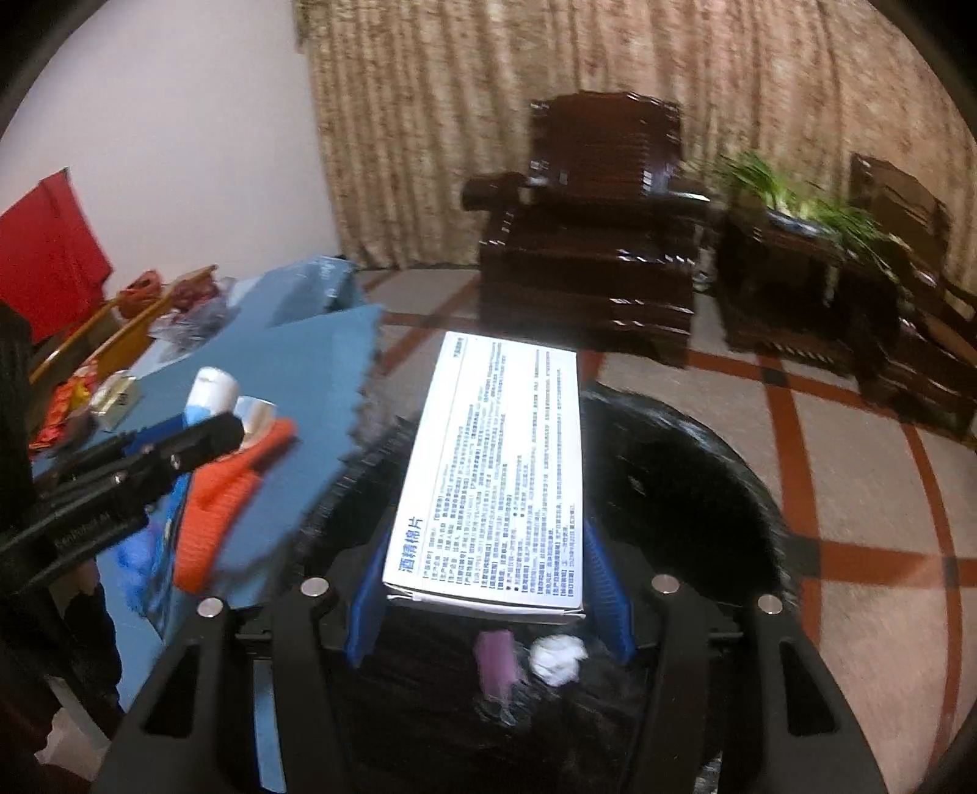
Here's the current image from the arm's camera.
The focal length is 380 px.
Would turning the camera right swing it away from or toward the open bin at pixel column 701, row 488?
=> toward
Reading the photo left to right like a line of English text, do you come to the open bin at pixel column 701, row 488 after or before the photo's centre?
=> after
